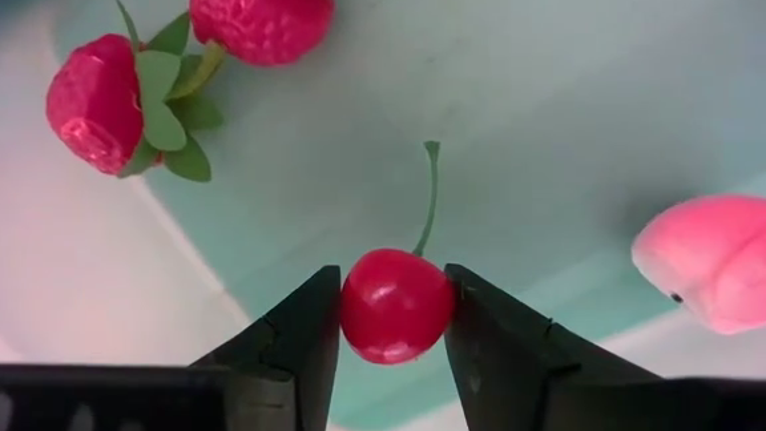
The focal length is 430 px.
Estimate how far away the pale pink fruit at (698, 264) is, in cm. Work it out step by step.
True size ≈ 2.9 cm
Edge pixels: (698, 198), (698, 315)
Apparent size = 315 - 198 = 117 px
Depth = focal length · true size / apparent size = 430 · 2.9 / 117 = 10.7 cm
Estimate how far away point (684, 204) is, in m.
0.112
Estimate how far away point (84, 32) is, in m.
0.117
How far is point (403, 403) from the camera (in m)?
0.150
